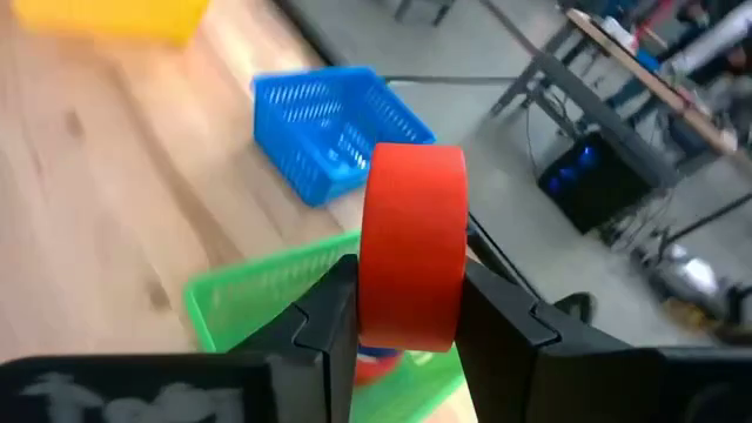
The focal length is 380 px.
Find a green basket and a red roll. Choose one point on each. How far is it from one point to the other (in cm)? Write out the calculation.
Green basket: at (239, 295), depth ~ 21.2 cm
Red roll: at (414, 239), depth ~ 8.9 cm
Offset in the image plane ~ 9.4 cm
Depth offset = 21.2 - 8.9 = 12.3 cm
Distance = sqrt(offset in the image plane**2 + depth offset**2) = sqrt(9.4**2 + 12.3**2) = 15.5 cm
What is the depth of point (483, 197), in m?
2.172
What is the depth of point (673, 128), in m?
2.420
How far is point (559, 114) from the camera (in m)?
2.970
